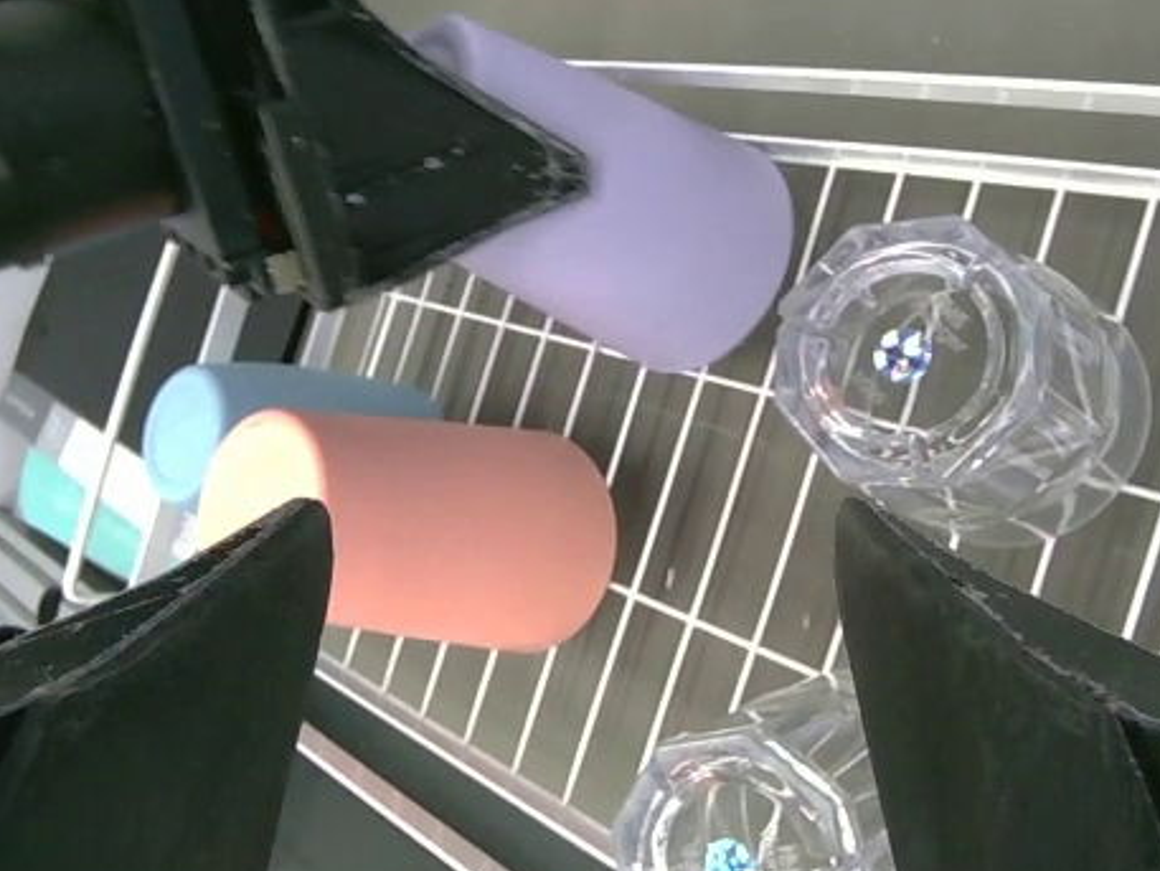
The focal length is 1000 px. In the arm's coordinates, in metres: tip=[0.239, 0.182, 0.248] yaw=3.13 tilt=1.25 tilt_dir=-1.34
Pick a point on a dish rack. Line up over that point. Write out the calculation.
Dish rack: pixel (717, 615)
Spot straight below the gripper: (989, 612)
Offset right in the image ~ -0.104 m
Offset up in the image ~ 0.003 m
Image right, in the arm's axes = (cos(yaw), sin(yaw)) = (cos(3.13), sin(3.13)) = (-1.000, 0.012)
Image up, in the arm's axes = (-sin(yaw), cos(yaw)) = (-0.012, -1.000)
Move = offset right * image right + offset up * image up = -0.104 * (-1.000, 0.012) + 0.003 * (-0.012, -1.000) = (0.104, -0.004) m
Goal = tip + move = (0.239, 0.182) + (0.104, -0.004) = (0.343, 0.178) m
Length of the move = sqrt(0.104**2 + (-0.004)**2) = 0.104 m
Lined up to begin with (within 0.02 m)? 0.104 >= 0.02, so no
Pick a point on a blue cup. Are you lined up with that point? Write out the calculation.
Blue cup: pixel (204, 399)
Spot straight below the gripper: (989, 612)
Offset right in the image ~ -0.231 m
Offset up in the image ~ 0.074 m
Image right, in the arm's axes = (cos(yaw), sin(yaw)) = (cos(3.13), sin(3.13)) = (-1.000, 0.012)
Image up, in the arm's axes = (-sin(yaw), cos(yaw)) = (-0.012, -1.000)
Move = offset right * image right + offset up * image up = -0.231 * (-1.000, 0.012) + 0.074 * (-0.012, -1.000) = (0.230, -0.077) m
Goal = tip + move = (0.239, 0.182) + (0.230, -0.077) = (0.469, 0.105) m
Length of the move = sqrt(0.230**2 + (-0.077)**2) = 0.243 m
Lined up (within 0.02 m)? 0.243 >= 0.02, so no
